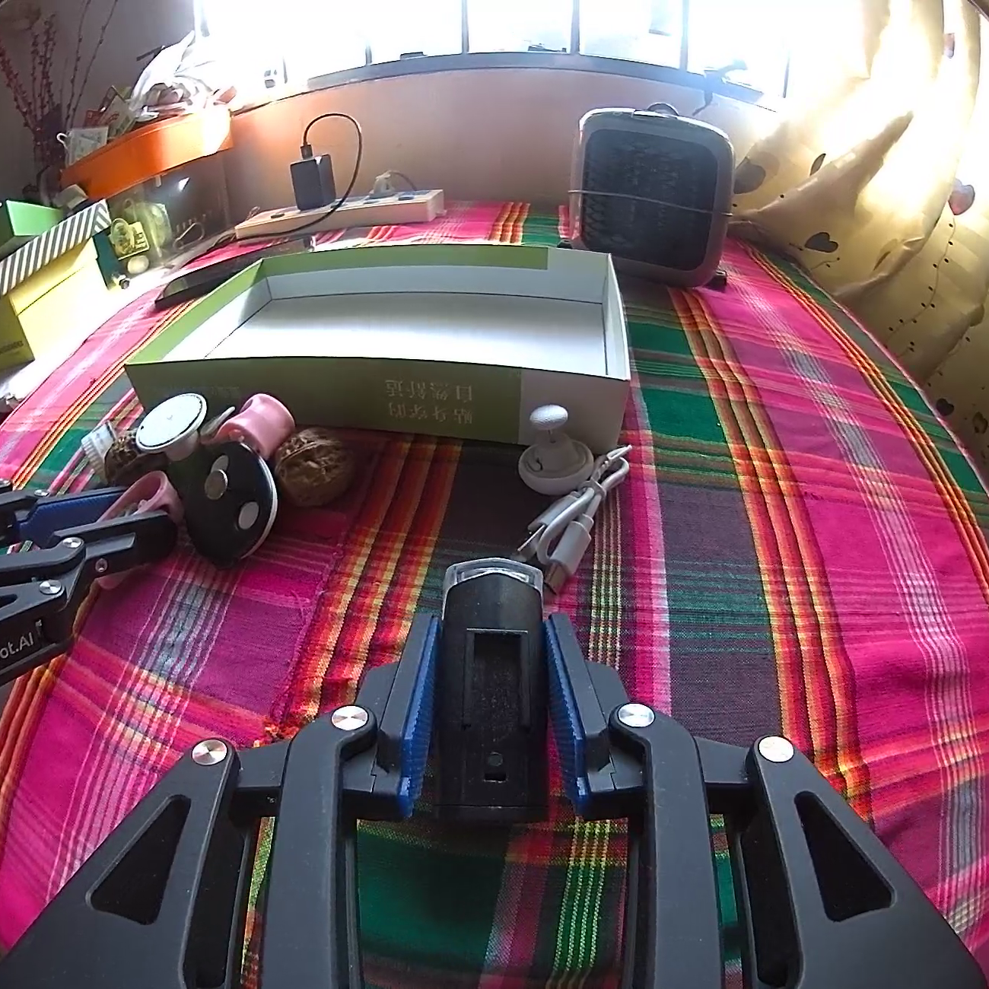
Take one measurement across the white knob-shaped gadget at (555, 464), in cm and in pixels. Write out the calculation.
Physical size ≈ 2.7 cm
Endpoints: (529, 420), (571, 490)
Size in the image = √((571 - 529)² + (490 - 420)²) = 82 px
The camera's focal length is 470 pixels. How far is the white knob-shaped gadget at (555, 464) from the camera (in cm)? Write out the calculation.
Distance from the camera = focal length · physical size / size in the image = 470 · 2.7 / 82 = 15.5 cm
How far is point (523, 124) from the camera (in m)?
0.446
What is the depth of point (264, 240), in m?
0.456
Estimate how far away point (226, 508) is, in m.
0.142
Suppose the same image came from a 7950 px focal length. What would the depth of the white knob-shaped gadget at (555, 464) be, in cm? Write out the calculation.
Distance from the camera = focal length · physical size / size in the image = 7950 · 2.7 / 82 = 261.8 cm
